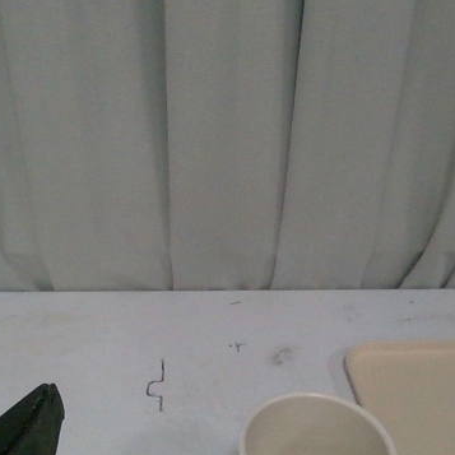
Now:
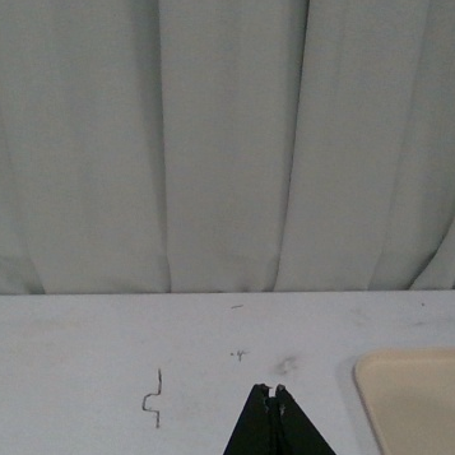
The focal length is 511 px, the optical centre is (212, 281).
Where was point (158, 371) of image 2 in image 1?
[161, 361]
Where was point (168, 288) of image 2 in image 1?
[171, 286]
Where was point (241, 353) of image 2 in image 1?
[239, 345]
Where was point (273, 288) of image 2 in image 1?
[269, 286]
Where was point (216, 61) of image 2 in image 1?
[216, 72]
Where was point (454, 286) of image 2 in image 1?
[441, 285]
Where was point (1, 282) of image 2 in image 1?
[13, 279]
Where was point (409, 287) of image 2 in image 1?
[399, 286]
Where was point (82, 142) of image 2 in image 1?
[92, 146]
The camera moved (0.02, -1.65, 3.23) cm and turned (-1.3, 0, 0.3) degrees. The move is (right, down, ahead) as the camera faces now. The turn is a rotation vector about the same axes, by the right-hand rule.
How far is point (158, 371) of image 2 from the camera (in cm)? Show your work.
In image 1: (161, 361)
Lens distortion: small
Without the rotation = (161, 361) rotated by (1.3, 0, -0.3) degrees = (162, 349)
Disparity in y = 349 - 371 = -22 px
Pixels from centre = 349 - 281 = 68 px
Depth = (focal length * move down - pixels from centre * move ahead) / disparity = (511 * (-1.65) - 68 * 3.23) / (-22) = (-843.15 - 219.64) / (-22) = -1062.79 / (-22) = 48.3 cm
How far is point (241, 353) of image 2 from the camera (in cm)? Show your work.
In image 1: (239, 345)
Lens distortion: small
Without the rotation = (239, 345) rotated by (1.3, 0, -0.3) degrees = (239, 333)
Disparity in y = 333 - 353 = -20 px
Pixels from centre = 333 - 281 = 52 px
Depth = (focal length * move down - pixels from centre * move ahead) / disparity = (511 * (-1.65) - 52 * 3.23) / (-20) = (-843.15 - 167.96) / (-20) = -1011.11 / (-20) = 50.6 cm
